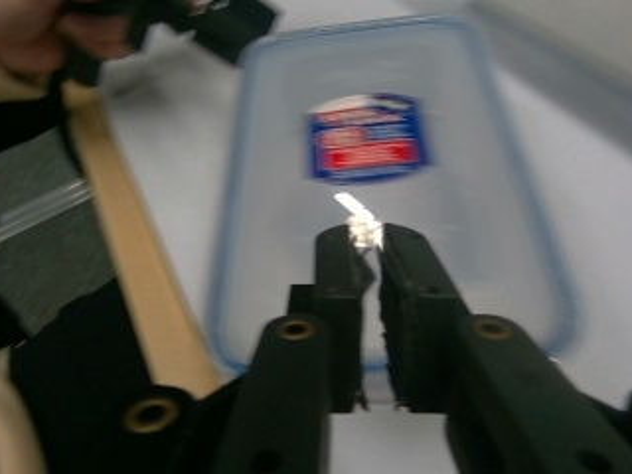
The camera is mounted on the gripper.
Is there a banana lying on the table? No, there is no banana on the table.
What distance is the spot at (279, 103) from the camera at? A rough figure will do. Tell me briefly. Somewhere near 12 in.
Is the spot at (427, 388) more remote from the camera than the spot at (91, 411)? no
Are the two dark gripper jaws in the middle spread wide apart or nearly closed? The gripper jaws are nearly closed.
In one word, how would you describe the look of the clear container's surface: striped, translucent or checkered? Translucent
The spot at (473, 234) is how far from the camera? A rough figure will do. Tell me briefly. That's 9 in.
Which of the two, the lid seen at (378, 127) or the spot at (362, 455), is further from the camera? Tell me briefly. The lid seen at (378, 127) is farther.
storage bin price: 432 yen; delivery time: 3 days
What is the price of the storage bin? 432 yen
